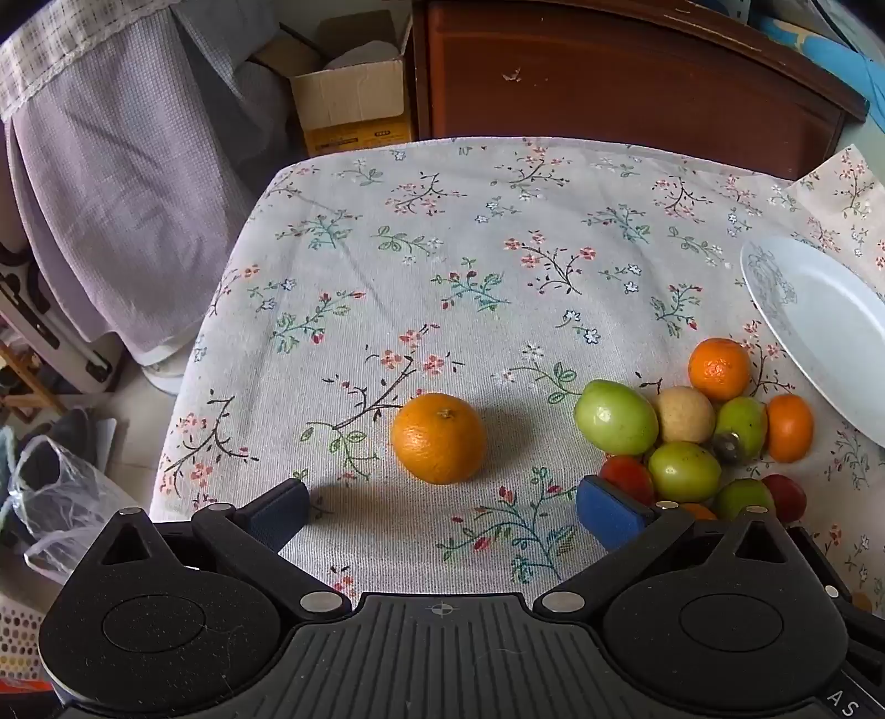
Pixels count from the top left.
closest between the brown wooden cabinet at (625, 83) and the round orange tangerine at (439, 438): The round orange tangerine.
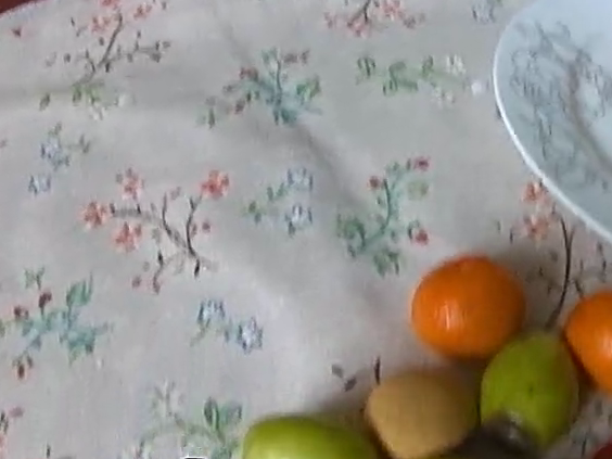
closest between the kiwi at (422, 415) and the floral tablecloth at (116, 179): The kiwi.
